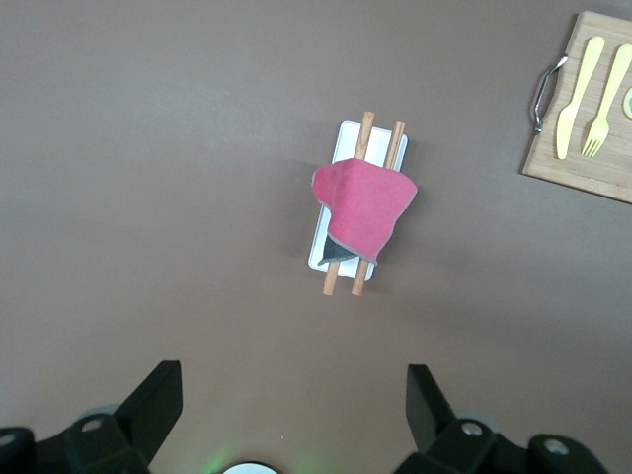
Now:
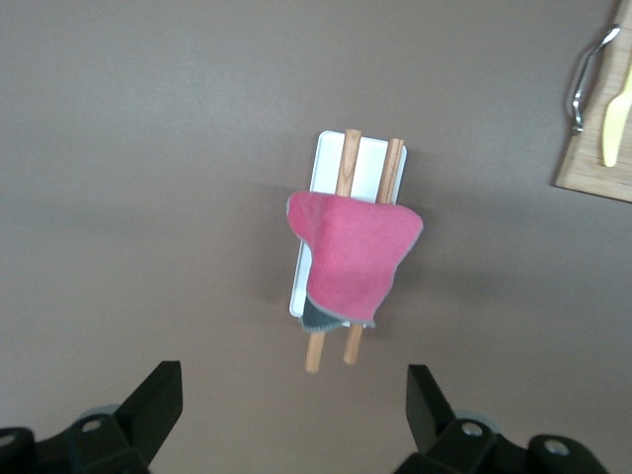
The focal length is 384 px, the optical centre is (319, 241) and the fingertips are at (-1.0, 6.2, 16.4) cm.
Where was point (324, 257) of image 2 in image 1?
[343, 202]
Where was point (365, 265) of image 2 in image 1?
[373, 213]
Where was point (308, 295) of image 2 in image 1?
[329, 234]
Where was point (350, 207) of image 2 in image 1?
[364, 167]
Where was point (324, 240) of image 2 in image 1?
[343, 190]
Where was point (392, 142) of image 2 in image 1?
[396, 124]
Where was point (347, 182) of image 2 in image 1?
[362, 149]
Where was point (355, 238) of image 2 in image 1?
[367, 191]
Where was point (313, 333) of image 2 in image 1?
[331, 262]
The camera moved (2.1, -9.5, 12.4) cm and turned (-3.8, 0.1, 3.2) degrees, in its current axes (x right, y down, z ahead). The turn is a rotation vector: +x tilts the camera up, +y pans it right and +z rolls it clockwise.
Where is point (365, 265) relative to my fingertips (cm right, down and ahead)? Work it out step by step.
Same point in image 1: (373, 213)
Lens distortion: small
Without the rotation = (373, 213) rotated by (3.8, -0.1, -3.2) degrees = (370, 184)
Parallax in y = 184 - 265 = -81 px
Pixels from centre = 184 - 241 = -57 px
Depth = (focal length * move down - pixels from centre * move ahead) / parallax = (384 * (-9.5) - (-57) * 12.4) / (-81) = (-3648 - (-706.8)) / (-81) = -2941.2 / (-81) = 36.3 cm
Right of the camera = (x - centre x) * depth / focal length = (365 - 319) * 36.3 / 384 = 4.3 cm
Down from the camera = (y - centre y) * depth / focal length = (265 - 241) * 36.3 / 384 = 2.3 cm
From the fingertips = (right, down, depth) - fingertips = (4.3, 2.3, 36.3) - (-1.0, 6.2, 16.4) = (5.3, -3.9, 19.9) cm
Between the fingers? no
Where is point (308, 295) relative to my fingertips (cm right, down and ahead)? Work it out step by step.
Same point in image 1: (329, 234)
Lens distortion: small
Without the rotation = (329, 234) rotated by (3.8, -0.1, -3.2) degrees = (327, 208)
Parallax in y = 208 - 295 = -87 px
Pixels from centre = 208 - 241 = -33 px
Depth = (focal length * move down - pixels from centre * move ahead) / parallax = (384 * (-9.5) - (-33) * 12.4) / (-87) = (-3648 - (-409.2)) / (-87) = -3238.8 / (-87) = 37.2 cm
Right of the camera = (x - centre x) * depth / focal length = (308 - 319) * 37.2 / 384 = -1.1 cm
Down from the camera = (y - centre y) * depth / focal length = (295 - 241) * 37.2 / 384 = 5.2 cm
From the fingertips = (right, down, depth) - fingertips = (-1.1, 5.2, 37.2) - (-1.0, 6.2, 16.4) = (-0.1, -1.0, 20.8) cm
Between the fingers? no
